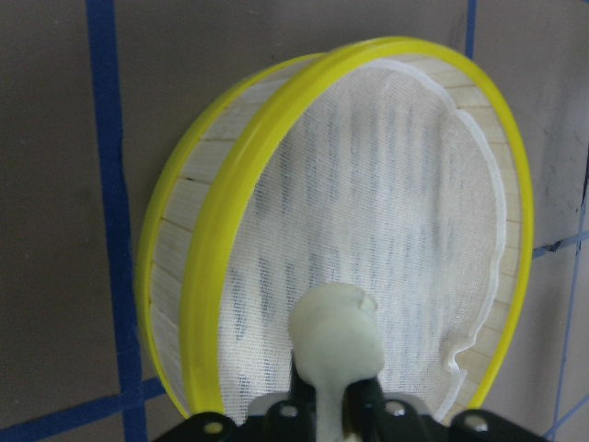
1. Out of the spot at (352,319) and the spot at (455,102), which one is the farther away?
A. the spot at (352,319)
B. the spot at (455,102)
B
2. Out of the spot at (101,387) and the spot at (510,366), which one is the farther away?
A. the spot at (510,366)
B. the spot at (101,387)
A
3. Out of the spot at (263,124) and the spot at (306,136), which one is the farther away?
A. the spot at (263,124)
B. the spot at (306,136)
B
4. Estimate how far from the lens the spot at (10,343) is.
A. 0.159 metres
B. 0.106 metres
A
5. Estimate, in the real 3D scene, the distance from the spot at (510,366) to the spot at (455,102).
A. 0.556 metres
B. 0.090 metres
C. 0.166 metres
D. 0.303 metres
D
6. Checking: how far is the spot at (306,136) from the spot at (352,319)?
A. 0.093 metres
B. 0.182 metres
A
